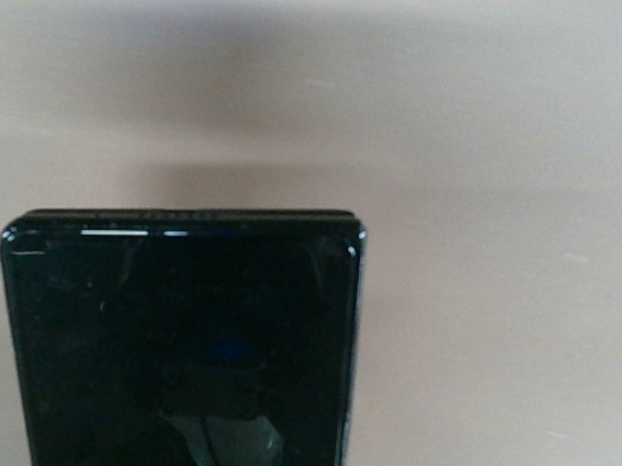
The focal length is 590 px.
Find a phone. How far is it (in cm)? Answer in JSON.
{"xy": [185, 338], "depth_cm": 11.6}
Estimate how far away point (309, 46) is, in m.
0.182
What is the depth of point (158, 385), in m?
0.119
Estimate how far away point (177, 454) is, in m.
0.125
